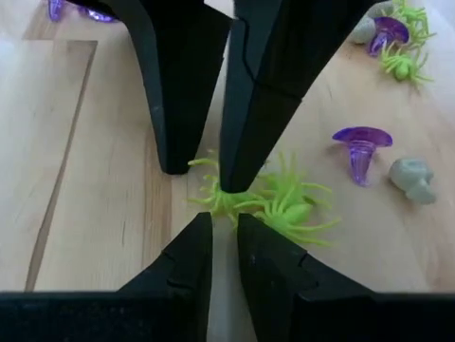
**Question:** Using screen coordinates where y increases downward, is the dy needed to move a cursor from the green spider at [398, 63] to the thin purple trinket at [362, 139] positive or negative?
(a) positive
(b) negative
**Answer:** a

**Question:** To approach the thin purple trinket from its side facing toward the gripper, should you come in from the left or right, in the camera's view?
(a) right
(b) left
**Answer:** b

